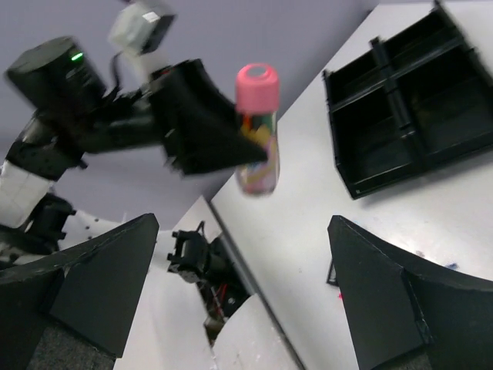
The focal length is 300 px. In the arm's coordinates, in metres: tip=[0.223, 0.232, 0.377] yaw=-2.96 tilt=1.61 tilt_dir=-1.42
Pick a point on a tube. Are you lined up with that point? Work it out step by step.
Tube: pixel (256, 131)
Where the gripper would land if lowered vertically: (444, 361)
Gap right in the picture ≈ -0.034 m
Gap up in the picture ≈ 0.153 m
Picture right, in the arm's axes = (cos(yaw), sin(yaw)) = (cos(-2.96), sin(-2.96)) = (-0.984, -0.181)
Picture up, in the arm's axes = (-sin(yaw), cos(yaw)) = (0.181, -0.984)
Move = gap right × picture right + gap up × picture up = -0.034 × (-0.984, -0.181) + 0.153 × (0.181, -0.984) = (0.061, -0.144) m
New position = tip + move = (0.223, 0.232) + (0.061, -0.144) = (0.284, 0.088) m
Distance to move = √(0.061² + (-0.144)²) = 0.156 m
Lined up (within 0.02 m)? 0.156 ≥ 0.02, so no
